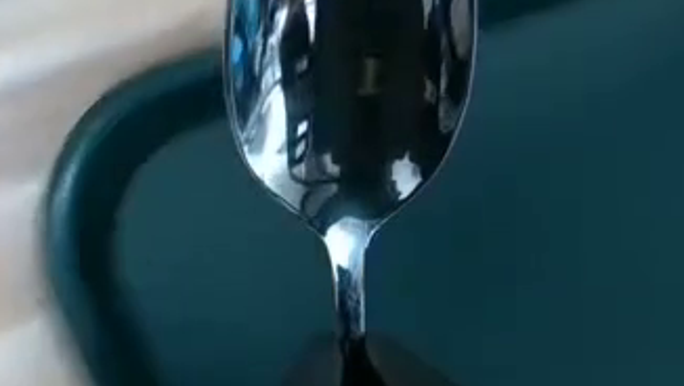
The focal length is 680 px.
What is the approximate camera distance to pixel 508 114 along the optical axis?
29.6cm

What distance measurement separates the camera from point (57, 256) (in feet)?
0.661

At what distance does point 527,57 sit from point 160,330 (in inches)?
7.72

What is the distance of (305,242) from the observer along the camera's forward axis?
0.246 metres

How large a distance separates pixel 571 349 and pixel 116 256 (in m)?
0.179

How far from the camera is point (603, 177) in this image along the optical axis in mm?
304

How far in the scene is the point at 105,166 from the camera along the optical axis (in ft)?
0.712

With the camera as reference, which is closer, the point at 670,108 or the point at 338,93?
the point at 338,93

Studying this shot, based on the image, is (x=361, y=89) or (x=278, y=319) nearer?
(x=361, y=89)

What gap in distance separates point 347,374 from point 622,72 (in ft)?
0.913

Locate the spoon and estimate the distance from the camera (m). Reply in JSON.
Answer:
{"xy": [349, 40], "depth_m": 0.104}

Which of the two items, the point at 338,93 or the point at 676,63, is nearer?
the point at 338,93

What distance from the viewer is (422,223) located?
0.266 meters

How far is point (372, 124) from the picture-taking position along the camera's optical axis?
0.105 meters

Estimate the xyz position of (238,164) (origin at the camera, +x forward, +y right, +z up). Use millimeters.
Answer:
(245, -38, 10)

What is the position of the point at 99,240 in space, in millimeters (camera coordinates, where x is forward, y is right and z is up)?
(217, -80, -15)

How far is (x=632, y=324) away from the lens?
288 mm

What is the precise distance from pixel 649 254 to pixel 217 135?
19.2 cm
